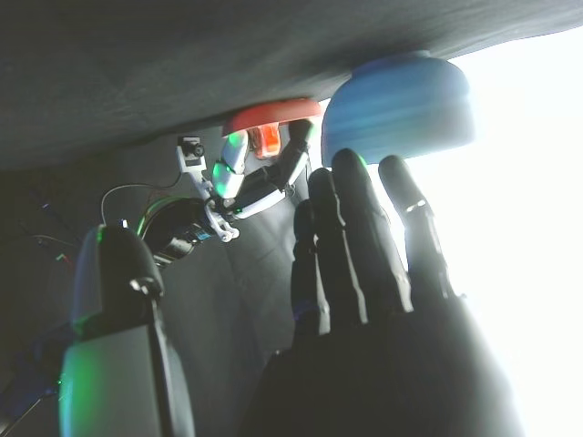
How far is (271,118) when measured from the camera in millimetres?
331

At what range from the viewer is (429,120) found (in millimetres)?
193

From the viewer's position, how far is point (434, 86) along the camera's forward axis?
7.66 inches

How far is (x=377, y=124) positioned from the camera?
0.202 meters

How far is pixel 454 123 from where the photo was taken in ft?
0.635
